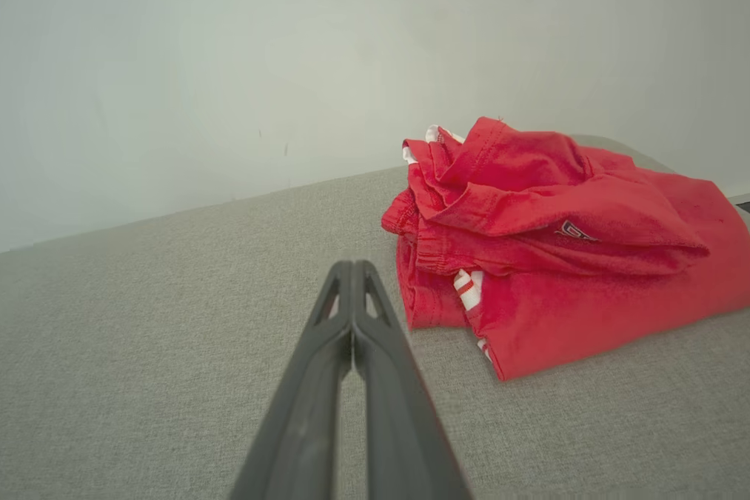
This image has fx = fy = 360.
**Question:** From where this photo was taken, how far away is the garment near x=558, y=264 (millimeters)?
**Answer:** 210

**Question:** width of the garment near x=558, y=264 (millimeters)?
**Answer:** 138

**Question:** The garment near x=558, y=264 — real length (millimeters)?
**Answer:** 228

